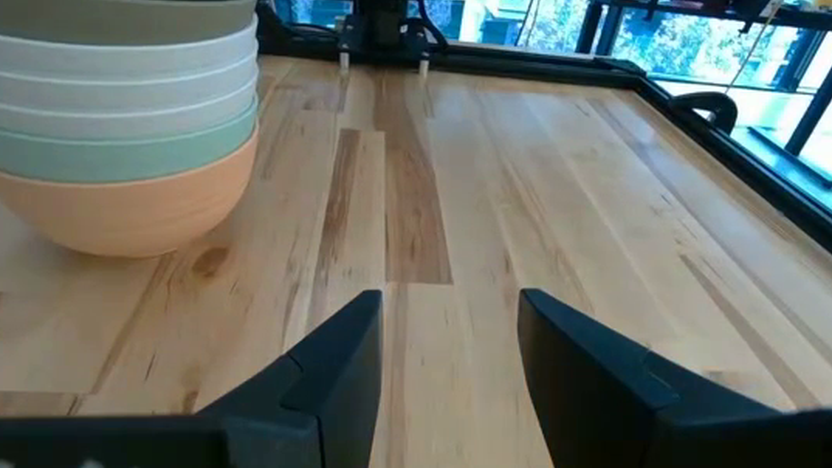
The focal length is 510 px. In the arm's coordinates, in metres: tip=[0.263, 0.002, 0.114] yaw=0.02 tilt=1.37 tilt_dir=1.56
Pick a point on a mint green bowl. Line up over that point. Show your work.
Mint green bowl: at (113, 146)
Going straight down, the gripper lands: below the image
Offset right in the image ≈ -0.143 m
Offset up in the image ≈ 0.132 m
Image right, in the arm's axes = (cos(yaw), sin(yaw)) = (cos(0.02), sin(0.02)) = (1.000, 0.020)
Image up, in the arm's axes = (-sin(yaw), cos(yaw)) = (-0.020, 1.000)
Move = offset right × image right + offset up × image up = -0.143 × (1.000, 0.020) + 0.132 × (-0.020, 1.000) = (-0.146, 0.129) m
Goal = tip + move = (0.263, 0.002) + (-0.146, 0.129) = (0.117, 0.131) m
Distance to move = √((-0.146)² + 0.129²) = 0.195 m
Lined up before the move (within 0.02 m)? 0.195 ≥ 0.02, so no
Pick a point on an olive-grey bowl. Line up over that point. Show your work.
Olive-grey bowl: at (75, 10)
Going straight down, the gripper lands: below the image
Offset right in the image ≈ -0.146 m
Offset up in the image ≈ 0.129 m
Image right, in the arm's axes = (cos(yaw), sin(yaw)) = (cos(0.02), sin(0.02)) = (1.000, 0.020)
Image up, in the arm's axes = (-sin(yaw), cos(yaw)) = (-0.020, 1.000)
Move = offset right × image right + offset up × image up = -0.146 × (1.000, 0.020) + 0.129 × (-0.020, 1.000) = (-0.149, 0.126) m
Goal = tip + move = (0.263, 0.002) + (-0.149, 0.126) = (0.114, 0.128) m
Distance to move = √((-0.149)² + 0.126²) = 0.195 m
Lined up before the move (within 0.02 m)? 0.195 ≥ 0.02, so no
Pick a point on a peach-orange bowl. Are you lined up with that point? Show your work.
Peach-orange bowl: at (121, 200)
Going straight down, the gripper lands: below the image
Offset right in the image ≈ -0.144 m
Offset up in the image ≈ 0.132 m
Image right, in the arm's axes = (cos(yaw), sin(yaw)) = (cos(0.02), sin(0.02)) = (1.000, 0.020)
Image up, in the arm's axes = (-sin(yaw), cos(yaw)) = (-0.020, 1.000)
Move = offset right × image right + offset up × image up = -0.144 × (1.000, 0.020) + 0.132 × (-0.020, 1.000) = (-0.147, 0.129) m
Goal = tip + move = (0.263, 0.002) + (-0.147, 0.129) = (0.116, 0.131) m
Distance to move = √((-0.147)² + 0.129²) = 0.196 m
Lined up (within 0.02 m)? 0.196 ≥ 0.02, so no
